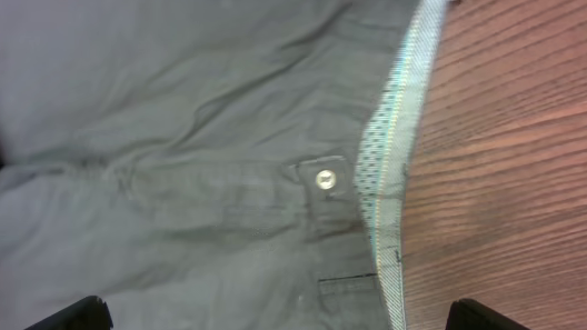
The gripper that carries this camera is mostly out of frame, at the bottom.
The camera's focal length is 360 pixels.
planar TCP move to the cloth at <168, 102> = Left 4 inches / up 0 inches.
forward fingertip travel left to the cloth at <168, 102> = 10 inches.
